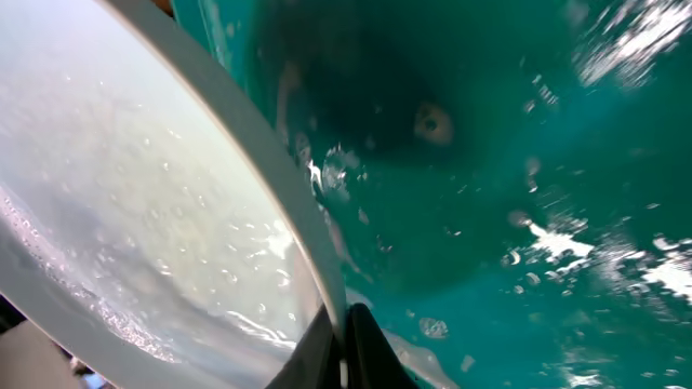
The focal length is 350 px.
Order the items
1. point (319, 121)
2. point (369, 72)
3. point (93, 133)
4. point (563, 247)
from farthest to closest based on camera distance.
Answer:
point (319, 121) > point (369, 72) > point (563, 247) > point (93, 133)

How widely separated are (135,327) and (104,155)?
7.5 cm

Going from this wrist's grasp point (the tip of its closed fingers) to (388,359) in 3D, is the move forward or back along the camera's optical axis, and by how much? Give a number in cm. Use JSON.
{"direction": "back", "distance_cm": 3.2}

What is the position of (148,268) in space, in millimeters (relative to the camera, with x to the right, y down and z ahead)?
(-69, 27, 124)

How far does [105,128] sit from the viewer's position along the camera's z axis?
9.7 centimetres

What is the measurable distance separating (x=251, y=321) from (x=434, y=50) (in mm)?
119

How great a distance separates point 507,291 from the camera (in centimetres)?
15.4

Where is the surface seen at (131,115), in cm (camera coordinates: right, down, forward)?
(-5.6, -2.1, 9.2)

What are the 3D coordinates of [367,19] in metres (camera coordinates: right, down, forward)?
(0.010, -0.073, 0.148)

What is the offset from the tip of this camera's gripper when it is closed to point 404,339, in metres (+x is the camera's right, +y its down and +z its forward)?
(0.040, 0.060, 0.131)

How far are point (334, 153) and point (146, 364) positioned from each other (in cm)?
13.4

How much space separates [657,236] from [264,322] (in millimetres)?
127

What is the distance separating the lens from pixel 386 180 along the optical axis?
0.588 ft

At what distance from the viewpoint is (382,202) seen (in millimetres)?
188

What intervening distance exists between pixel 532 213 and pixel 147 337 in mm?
158

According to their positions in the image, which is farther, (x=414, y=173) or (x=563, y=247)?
(x=414, y=173)

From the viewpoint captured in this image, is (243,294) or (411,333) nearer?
(243,294)

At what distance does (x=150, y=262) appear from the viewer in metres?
0.12

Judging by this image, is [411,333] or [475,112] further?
[411,333]

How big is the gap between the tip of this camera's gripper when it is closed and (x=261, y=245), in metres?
0.03

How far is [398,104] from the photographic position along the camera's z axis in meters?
0.15

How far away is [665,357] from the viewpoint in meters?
0.12

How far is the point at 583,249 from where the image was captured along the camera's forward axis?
123 mm

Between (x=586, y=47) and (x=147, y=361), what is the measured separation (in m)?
0.20

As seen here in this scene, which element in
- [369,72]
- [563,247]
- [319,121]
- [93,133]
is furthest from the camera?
[319,121]

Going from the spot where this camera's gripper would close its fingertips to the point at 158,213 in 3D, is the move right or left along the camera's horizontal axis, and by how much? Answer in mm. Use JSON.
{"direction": "left", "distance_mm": 58}

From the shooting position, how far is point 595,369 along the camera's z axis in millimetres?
138
